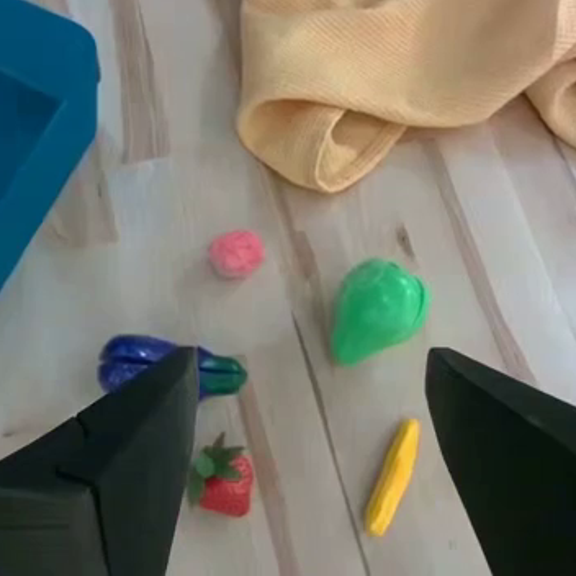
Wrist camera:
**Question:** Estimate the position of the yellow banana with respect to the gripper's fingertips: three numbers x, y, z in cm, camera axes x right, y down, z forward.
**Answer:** (5.3, 8.8, 17.9)

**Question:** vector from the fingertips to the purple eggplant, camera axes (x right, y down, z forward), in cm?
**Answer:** (-8.2, 1.8, 15.2)

